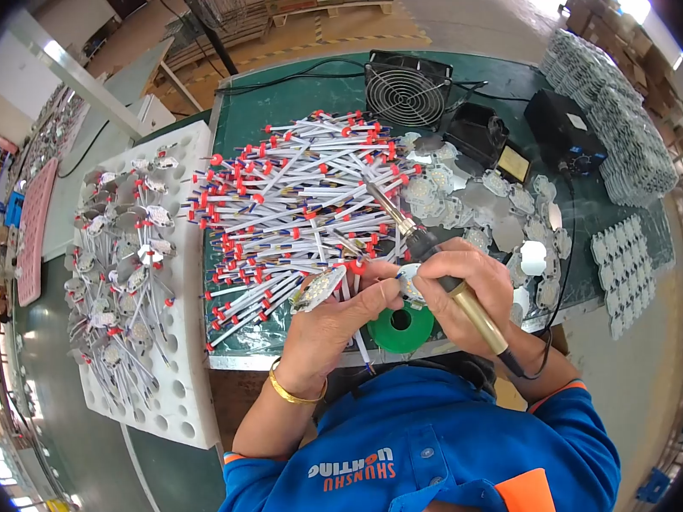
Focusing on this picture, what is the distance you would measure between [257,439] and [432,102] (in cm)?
48.3

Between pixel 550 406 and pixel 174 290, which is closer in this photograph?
pixel 550 406

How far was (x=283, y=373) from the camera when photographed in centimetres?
20.6

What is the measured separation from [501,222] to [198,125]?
534 mm

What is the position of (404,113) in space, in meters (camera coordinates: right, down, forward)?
(0.098, -0.221, 0.358)

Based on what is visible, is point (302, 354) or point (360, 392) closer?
point (302, 354)

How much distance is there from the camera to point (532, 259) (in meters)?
0.30

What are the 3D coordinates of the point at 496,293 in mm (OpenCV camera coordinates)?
(110, 26, 163)

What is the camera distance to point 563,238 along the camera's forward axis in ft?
1.04

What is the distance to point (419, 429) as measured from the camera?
225mm

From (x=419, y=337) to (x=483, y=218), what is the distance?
19.4 cm

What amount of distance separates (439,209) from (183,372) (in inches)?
16.74

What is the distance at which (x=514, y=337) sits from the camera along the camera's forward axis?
0.21 metres

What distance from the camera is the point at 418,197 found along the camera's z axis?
342 mm

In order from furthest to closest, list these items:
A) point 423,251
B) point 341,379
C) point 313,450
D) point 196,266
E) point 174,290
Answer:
point 341,379 > point 196,266 > point 174,290 > point 313,450 > point 423,251

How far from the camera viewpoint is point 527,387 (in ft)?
0.81

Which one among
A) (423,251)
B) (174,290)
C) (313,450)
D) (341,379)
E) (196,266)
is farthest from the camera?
(341,379)

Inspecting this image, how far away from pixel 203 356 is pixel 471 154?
0.52 m

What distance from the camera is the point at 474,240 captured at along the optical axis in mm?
337

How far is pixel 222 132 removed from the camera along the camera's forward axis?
0.43 meters

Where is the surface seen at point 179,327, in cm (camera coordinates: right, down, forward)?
(-22.8, 10.0, 31.0)

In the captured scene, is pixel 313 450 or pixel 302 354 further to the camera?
pixel 313 450

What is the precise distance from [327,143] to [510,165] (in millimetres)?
287
